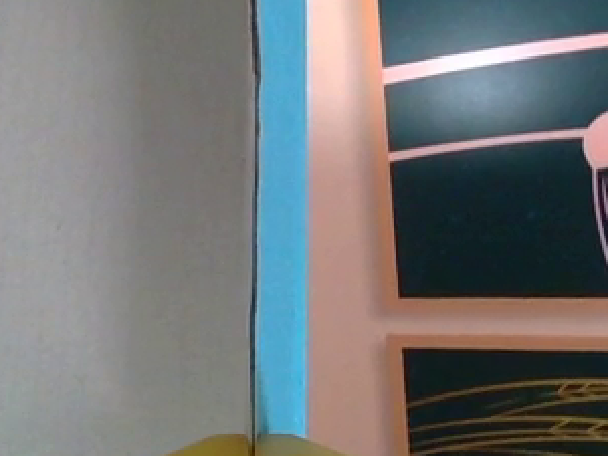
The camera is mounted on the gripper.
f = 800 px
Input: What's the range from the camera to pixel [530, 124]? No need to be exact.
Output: 0.50 meters
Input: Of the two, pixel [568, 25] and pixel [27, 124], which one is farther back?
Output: pixel [568, 25]
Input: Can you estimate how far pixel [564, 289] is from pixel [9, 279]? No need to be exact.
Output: 0.46 meters
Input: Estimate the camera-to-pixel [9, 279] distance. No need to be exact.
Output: 0.16 meters
